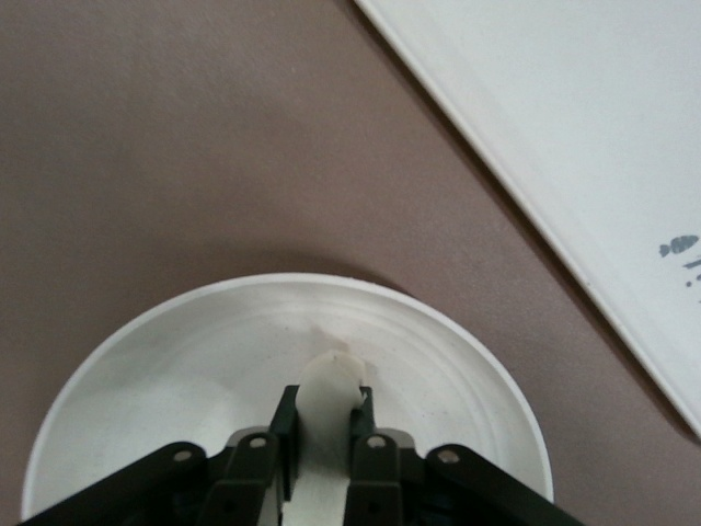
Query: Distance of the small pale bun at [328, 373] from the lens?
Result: around 138 mm
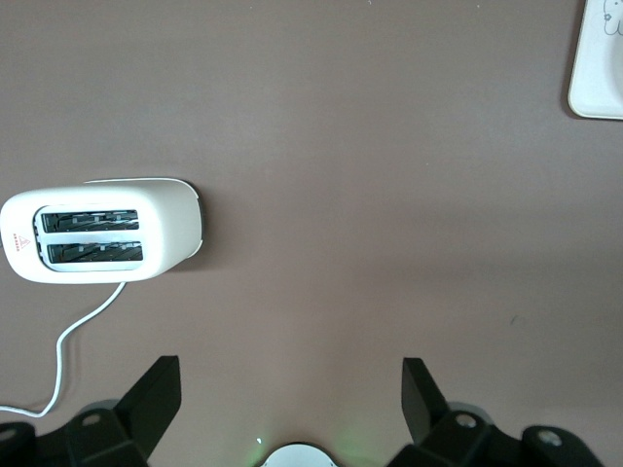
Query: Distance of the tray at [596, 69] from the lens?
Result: around 568 mm
